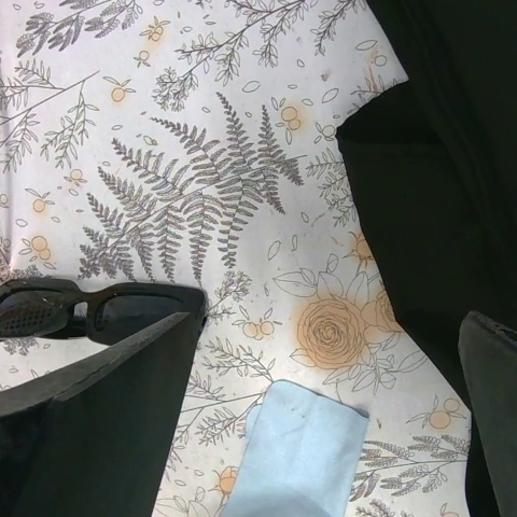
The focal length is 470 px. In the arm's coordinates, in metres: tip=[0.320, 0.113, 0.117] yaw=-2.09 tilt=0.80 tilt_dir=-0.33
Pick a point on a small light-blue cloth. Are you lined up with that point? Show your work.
Small light-blue cloth: at (305, 430)
Where the gripper would land, going straight down: (366, 278)
Gap right in the image ≈ -0.035 m
Gap up in the image ≈ -0.092 m
Image right, in the arm's axes = (cos(yaw), sin(yaw)) = (cos(-2.09), sin(-2.09)) = (-0.496, -0.868)
Image up, in the arm's axes = (-sin(yaw), cos(yaw)) = (0.868, -0.496)
Move = gap right × image right + gap up × image up = -0.035 × (-0.496, -0.868) + (-0.092) × (0.868, -0.496) = (-0.062, 0.076) m
New position = tip + move = (0.320, 0.113) + (-0.062, 0.076) = (0.258, 0.189) m
Length of the move = √((-0.062)² + 0.076²) = 0.098 m
Lined up (within 0.02 m)? 0.098 ≥ 0.02, so no
